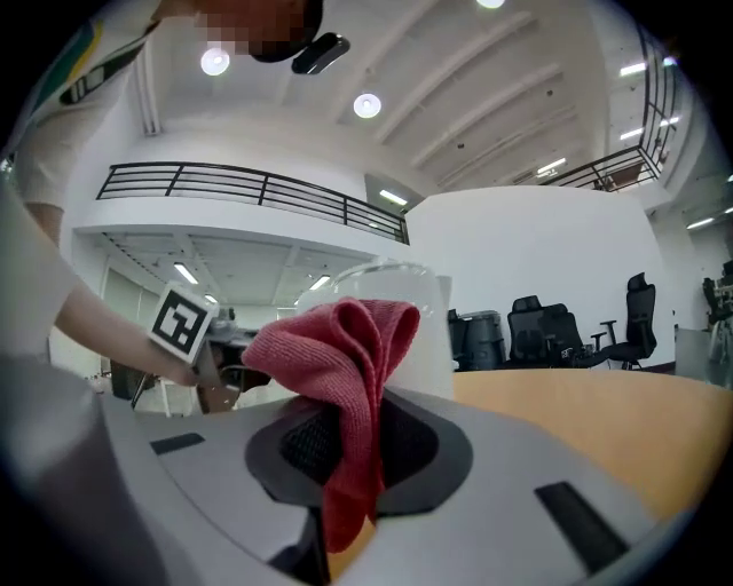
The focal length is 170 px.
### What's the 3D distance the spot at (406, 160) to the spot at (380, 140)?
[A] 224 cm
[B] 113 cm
[B] 113 cm

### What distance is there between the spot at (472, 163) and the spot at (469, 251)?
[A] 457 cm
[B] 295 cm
[A] 457 cm

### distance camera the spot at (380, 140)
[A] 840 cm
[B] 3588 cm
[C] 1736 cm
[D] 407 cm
[D] 407 cm

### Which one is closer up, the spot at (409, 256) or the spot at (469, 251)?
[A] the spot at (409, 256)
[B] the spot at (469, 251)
[B] the spot at (469, 251)

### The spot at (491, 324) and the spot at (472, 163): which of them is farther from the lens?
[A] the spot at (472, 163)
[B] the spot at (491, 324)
[A] the spot at (472, 163)

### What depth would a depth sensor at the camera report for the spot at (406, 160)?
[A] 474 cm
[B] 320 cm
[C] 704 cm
[A] 474 cm

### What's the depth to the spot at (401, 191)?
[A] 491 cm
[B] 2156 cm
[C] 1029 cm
[A] 491 cm

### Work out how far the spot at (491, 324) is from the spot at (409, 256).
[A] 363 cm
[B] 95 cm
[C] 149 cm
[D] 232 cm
[D] 232 cm

